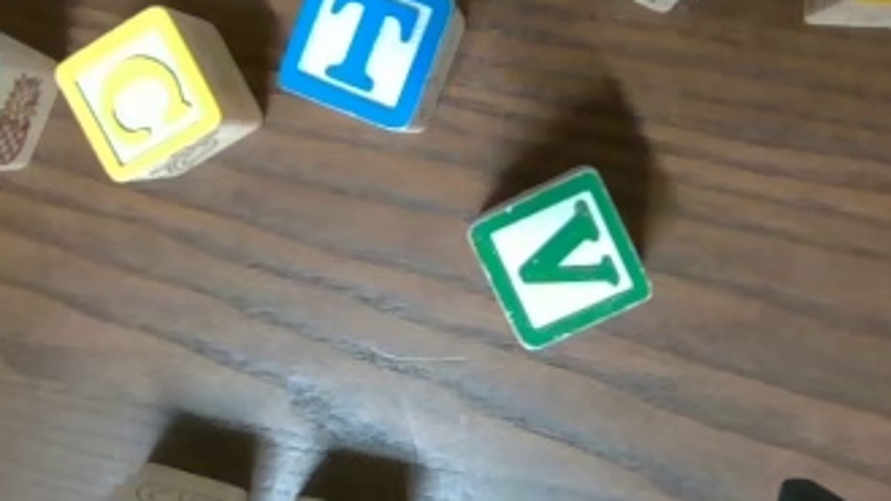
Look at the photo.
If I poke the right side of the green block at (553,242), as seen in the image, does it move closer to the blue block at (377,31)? yes
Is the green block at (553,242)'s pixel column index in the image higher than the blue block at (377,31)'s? yes
